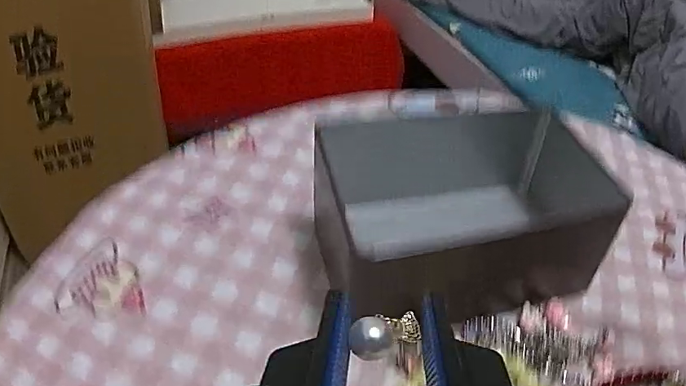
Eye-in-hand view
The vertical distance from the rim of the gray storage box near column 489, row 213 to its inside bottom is 2.4 inches.
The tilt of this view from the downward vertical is 49 degrees.
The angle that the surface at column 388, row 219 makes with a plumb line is 88 degrees.
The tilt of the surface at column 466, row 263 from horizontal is 90 degrees.
